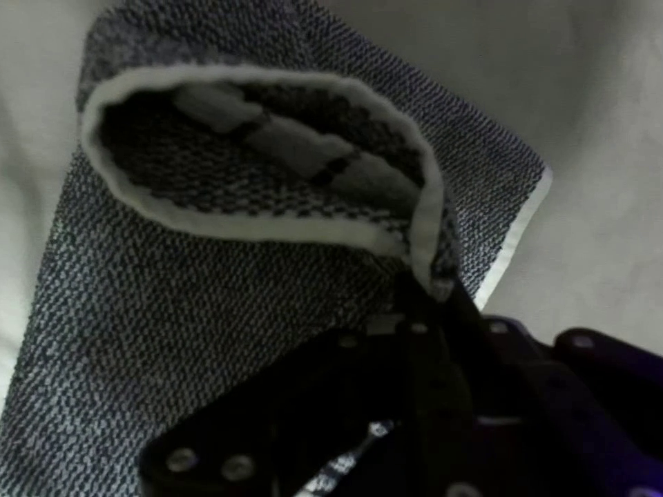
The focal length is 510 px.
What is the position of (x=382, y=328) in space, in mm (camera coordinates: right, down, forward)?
(14, 22, 137)

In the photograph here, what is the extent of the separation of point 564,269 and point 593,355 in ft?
0.805

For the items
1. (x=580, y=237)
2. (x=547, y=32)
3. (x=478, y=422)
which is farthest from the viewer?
(x=580, y=237)

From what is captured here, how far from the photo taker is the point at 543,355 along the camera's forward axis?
118mm

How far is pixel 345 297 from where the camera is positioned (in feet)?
0.609

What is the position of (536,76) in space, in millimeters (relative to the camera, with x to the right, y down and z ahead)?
(126, -106, 310)

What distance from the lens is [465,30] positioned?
288mm

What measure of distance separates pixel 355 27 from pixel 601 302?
9.95 inches

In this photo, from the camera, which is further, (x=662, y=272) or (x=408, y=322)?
(x=662, y=272)

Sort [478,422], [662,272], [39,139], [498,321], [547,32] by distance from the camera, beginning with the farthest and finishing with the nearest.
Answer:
1. [662,272]
2. [547,32]
3. [39,139]
4. [498,321]
5. [478,422]

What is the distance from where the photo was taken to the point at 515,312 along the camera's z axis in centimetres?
32.9

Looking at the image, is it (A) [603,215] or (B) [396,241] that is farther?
(A) [603,215]

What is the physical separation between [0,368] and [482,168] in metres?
0.219

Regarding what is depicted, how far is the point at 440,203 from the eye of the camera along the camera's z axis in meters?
0.153

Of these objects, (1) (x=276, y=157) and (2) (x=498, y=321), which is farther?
(1) (x=276, y=157)

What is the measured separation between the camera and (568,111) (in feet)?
1.055

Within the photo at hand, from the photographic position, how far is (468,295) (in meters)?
0.148

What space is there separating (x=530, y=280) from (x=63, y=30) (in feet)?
0.954

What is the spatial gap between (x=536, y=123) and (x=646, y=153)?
99 mm

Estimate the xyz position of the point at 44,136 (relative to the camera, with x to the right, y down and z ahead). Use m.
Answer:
(-0.120, -0.047, 0.216)

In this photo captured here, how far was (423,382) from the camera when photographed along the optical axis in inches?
3.85

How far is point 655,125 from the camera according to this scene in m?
0.351

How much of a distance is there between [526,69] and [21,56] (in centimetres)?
26.5
